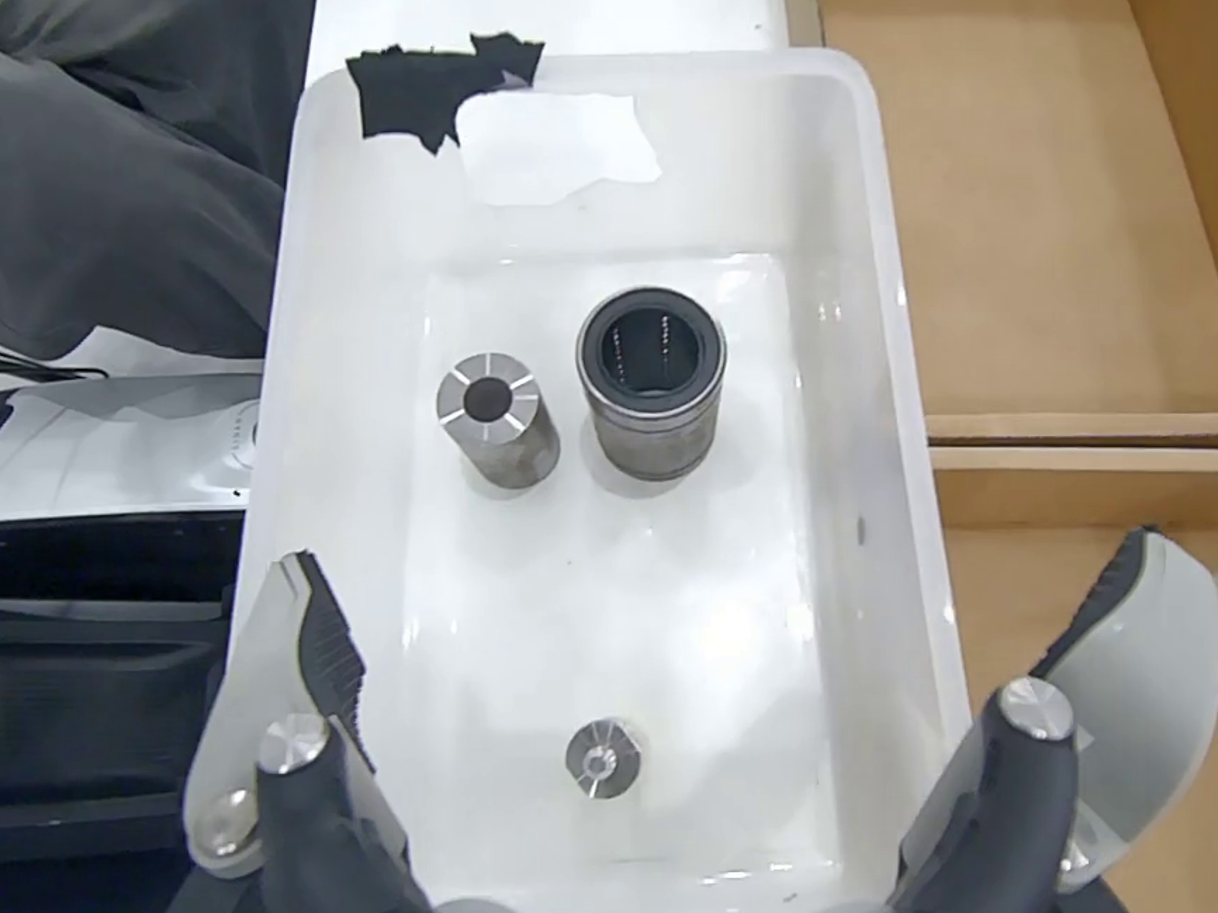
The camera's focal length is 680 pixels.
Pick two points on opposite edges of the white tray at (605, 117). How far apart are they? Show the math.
Real size ≈ 19.3 cm
Edges: (247, 529), (932, 487)
Apparent size = √((932 - 247)² + (529 - 487)²) = 686 px
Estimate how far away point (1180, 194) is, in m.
0.335
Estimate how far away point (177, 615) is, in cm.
63.6
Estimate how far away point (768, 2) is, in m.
0.369
